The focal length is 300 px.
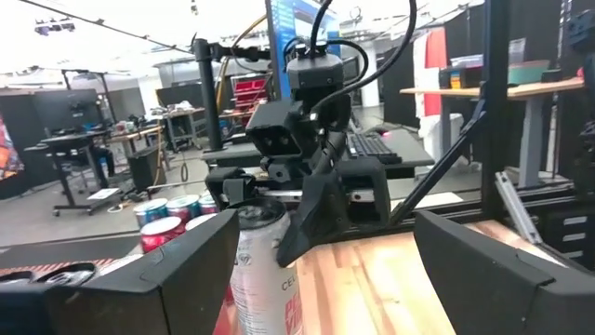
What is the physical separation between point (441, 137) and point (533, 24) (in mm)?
1304

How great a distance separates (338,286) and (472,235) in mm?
465

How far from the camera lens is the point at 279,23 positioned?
0.900 m

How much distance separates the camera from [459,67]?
242.6cm

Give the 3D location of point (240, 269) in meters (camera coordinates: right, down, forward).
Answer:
(-0.045, 0.074, 0.224)

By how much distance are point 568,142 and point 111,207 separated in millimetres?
4862

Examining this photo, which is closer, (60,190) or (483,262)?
(483,262)

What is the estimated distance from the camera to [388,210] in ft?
0.837

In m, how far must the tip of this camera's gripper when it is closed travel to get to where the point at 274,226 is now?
0.120

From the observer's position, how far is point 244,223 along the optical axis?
22.9 cm

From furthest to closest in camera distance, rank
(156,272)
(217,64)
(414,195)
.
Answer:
(217,64) > (414,195) > (156,272)

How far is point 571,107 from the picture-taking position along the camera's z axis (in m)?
2.395

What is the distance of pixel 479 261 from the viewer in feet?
0.240

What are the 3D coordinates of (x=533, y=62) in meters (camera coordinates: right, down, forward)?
(1.616, -0.745, 2.067)

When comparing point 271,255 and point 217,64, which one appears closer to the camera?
point 271,255

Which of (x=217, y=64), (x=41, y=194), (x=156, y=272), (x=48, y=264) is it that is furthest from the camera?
(x=41, y=194)

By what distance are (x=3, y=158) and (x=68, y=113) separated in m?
2.079

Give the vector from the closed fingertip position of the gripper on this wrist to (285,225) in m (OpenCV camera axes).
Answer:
(-0.021, 0.023, 0.122)

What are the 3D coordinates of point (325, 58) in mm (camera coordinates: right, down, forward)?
(28, -120, 322)

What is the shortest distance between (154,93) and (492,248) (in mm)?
6282

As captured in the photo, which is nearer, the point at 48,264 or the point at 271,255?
the point at 271,255

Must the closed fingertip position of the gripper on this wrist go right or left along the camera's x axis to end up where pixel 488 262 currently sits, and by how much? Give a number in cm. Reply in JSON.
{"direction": "right", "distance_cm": 3.4}

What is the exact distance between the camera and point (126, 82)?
5.356 m

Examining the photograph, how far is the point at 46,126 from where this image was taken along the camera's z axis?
3523mm

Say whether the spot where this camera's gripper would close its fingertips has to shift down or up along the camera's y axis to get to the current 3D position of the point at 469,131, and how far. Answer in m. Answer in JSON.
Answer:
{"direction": "up", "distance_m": 0.097}

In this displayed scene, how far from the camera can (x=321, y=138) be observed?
0.319 meters

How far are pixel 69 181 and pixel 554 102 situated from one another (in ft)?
19.825
